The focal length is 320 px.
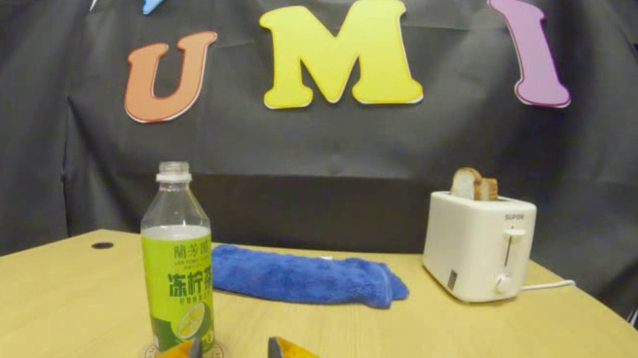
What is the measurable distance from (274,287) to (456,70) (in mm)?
608

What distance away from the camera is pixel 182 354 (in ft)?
0.35

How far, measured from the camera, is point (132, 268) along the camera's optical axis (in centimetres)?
52.2

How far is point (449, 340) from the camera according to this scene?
0.31m

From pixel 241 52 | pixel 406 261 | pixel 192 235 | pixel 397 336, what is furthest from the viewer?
pixel 241 52

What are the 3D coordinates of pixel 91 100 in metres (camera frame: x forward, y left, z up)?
(0.853, 0.729, 0.339)

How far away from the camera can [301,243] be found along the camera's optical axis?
755mm

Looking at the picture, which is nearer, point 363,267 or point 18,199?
point 363,267

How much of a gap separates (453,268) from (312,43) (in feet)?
1.98

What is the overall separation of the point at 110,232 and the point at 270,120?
2.056 feet

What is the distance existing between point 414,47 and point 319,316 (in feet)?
2.06

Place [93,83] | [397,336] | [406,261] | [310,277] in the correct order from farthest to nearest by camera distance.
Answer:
[93,83], [406,261], [310,277], [397,336]

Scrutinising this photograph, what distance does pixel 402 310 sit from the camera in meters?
0.41

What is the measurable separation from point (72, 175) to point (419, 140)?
1.07 meters

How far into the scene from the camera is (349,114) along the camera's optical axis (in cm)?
68.6

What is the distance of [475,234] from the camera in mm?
414

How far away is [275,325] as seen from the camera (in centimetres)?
35.1

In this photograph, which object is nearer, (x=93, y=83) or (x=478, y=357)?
(x=478, y=357)

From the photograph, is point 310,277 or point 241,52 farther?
point 241,52

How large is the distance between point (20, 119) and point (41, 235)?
1.583 feet

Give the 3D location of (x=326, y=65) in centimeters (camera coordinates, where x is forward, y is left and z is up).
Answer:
(69.4, -3.2, 29.3)

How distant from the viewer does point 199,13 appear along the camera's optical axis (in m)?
0.78

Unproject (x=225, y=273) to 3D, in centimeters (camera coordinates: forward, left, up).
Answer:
(49.9, 15.3, -17.9)
